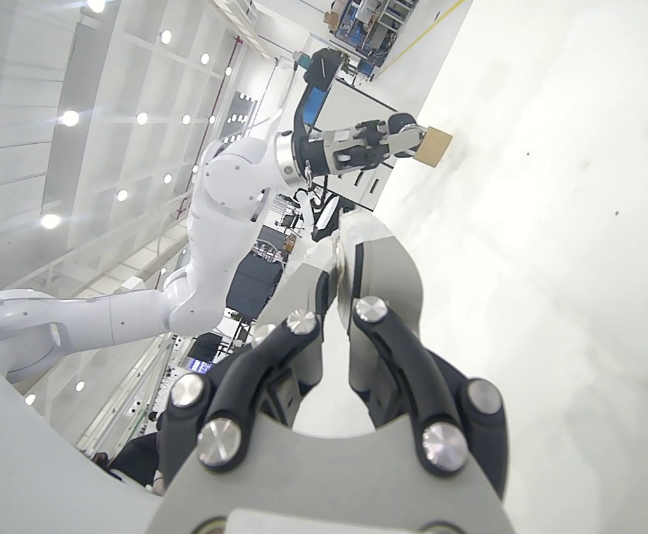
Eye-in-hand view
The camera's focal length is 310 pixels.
Tell me: the lock located at <438, 147> or the point at <231, 249>, which is nearer the camera?
The lock located at <438, 147>.
Tell me: the point at <78, 411> or the point at <507, 54>, which is nearer the camera?
The point at <507, 54>.
Tell me: the point at <619, 26> or the point at <413, 377>, which is nearer the camera?
The point at <413, 377>.
Tell me: the point at <215, 191> or the point at <504, 428>, which is nearer the camera?
The point at <504, 428>.
